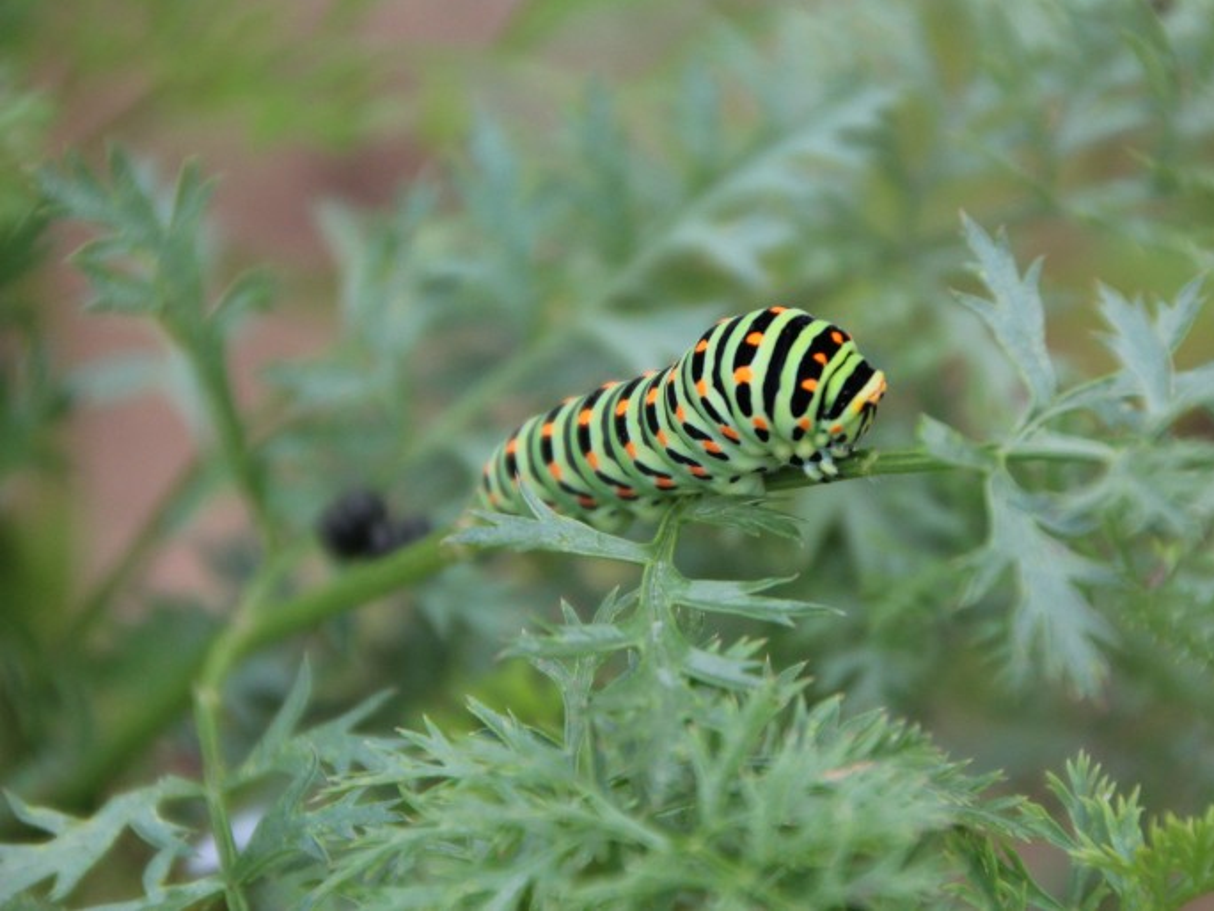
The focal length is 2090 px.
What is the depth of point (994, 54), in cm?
24.6
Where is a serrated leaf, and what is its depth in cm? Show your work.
Pixel: (1044, 594)
Edge pixels: (994, 475), (1087, 691)
Apparent span = sqrt((1087 - 994)**2 + (691 - 475)**2) = 235 px
Actual span ~ 2.0 cm
Distance = focal length * actual span / apparent span = 2090 * 2.0 / 235 = 17.8 cm
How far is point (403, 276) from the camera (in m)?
0.250
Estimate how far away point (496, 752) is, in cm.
16.8
